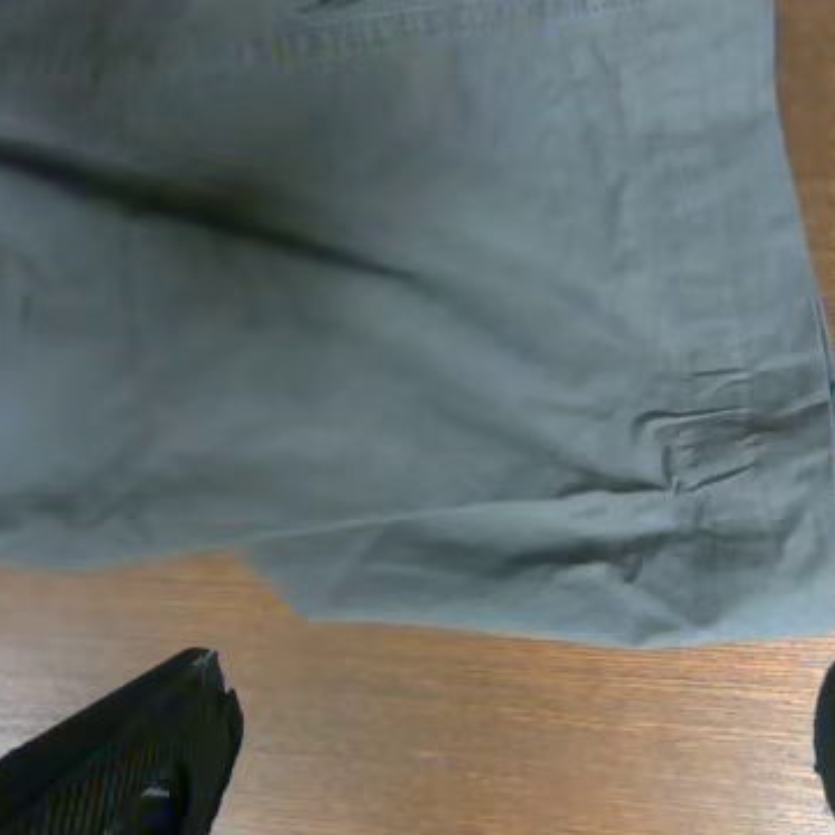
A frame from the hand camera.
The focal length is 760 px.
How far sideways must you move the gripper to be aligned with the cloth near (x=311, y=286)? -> My estimate is 3.5 inches left.
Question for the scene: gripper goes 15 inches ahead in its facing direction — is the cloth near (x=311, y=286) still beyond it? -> no
